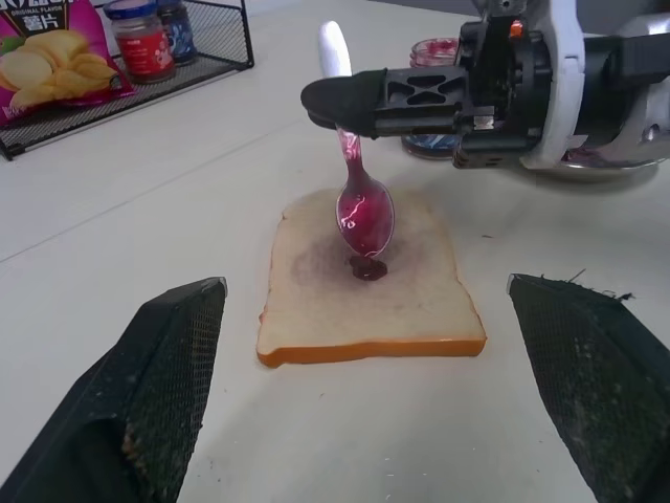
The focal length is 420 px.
The depth of the small silver spoon at (363,209) is 192 mm.
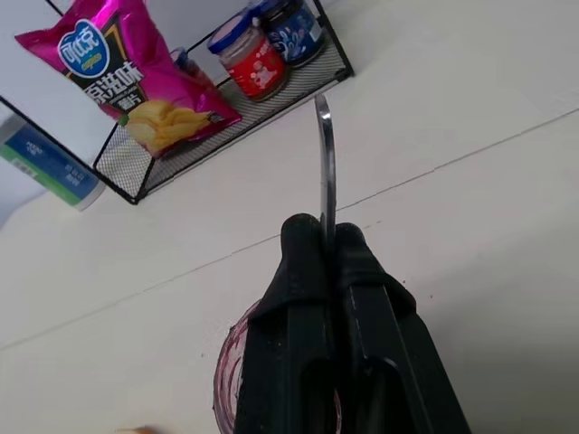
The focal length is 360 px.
The depth of the surface at (95,334) is 304 mm.
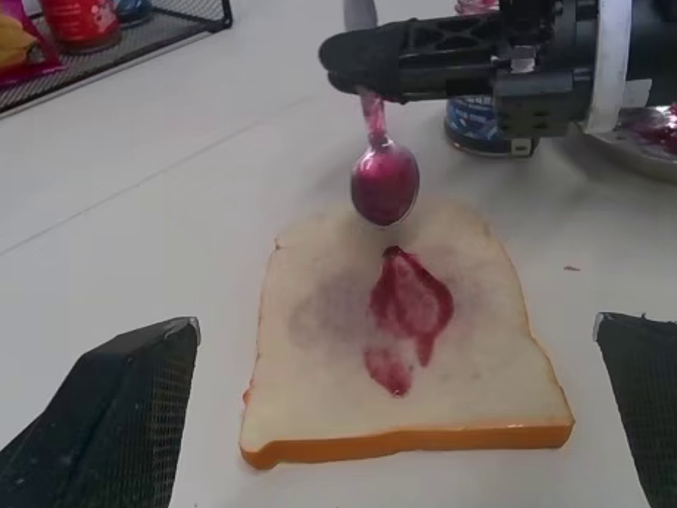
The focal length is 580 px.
The depth of the small silver spoon at (381,183) is 228 mm.
